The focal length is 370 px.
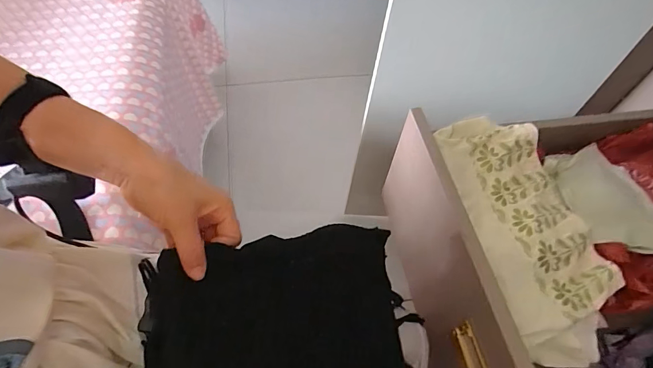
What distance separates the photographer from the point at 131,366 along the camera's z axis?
0.339 metres

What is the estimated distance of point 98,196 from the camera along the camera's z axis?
0.490 meters

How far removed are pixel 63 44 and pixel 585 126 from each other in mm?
854

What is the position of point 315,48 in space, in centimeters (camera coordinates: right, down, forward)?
(-4.9, -55.6, 151.5)

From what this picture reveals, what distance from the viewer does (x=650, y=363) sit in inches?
18.90

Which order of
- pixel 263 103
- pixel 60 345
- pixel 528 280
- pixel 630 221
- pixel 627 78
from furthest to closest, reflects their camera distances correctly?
pixel 263 103 > pixel 627 78 > pixel 630 221 > pixel 528 280 > pixel 60 345

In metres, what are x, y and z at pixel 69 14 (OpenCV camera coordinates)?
(-0.475, -0.314, 0.666)

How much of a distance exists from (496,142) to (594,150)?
16.6 centimetres

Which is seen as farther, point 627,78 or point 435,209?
point 627,78

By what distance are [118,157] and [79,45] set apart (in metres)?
0.470

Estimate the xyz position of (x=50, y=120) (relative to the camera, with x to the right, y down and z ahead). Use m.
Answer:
(-0.215, -0.050, 0.283)

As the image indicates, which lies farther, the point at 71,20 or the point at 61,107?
the point at 71,20

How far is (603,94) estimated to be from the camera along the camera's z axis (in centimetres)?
64.1

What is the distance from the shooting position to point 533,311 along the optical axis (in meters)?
0.450

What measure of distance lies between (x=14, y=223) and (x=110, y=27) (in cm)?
47.7

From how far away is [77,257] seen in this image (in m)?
0.355

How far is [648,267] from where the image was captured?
20.01 inches

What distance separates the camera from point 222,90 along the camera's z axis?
1.202m

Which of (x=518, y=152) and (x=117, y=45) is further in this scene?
(x=117, y=45)

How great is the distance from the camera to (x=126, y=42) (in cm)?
62.0

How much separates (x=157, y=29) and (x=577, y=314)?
2.528ft

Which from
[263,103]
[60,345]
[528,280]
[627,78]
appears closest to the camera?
[60,345]

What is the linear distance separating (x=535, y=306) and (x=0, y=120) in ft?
1.837
